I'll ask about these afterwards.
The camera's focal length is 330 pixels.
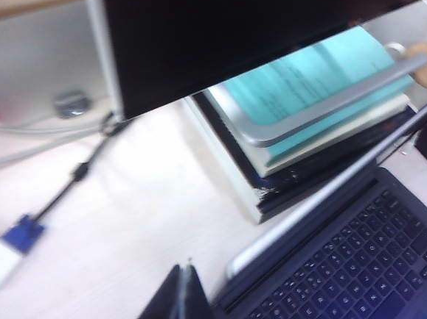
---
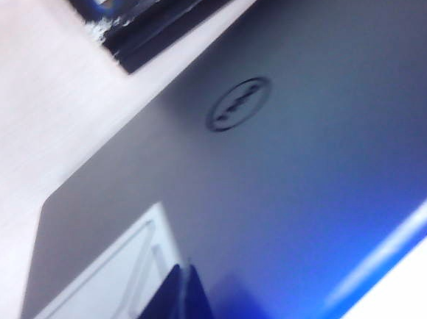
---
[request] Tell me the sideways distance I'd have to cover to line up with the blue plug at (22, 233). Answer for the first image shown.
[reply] Something like 20.3 centimeters left.
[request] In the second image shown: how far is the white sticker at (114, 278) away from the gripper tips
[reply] Approximately 6.5 centimeters.
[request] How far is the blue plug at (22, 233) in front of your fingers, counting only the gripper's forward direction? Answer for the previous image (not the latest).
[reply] That'd be 20.5 centimeters.
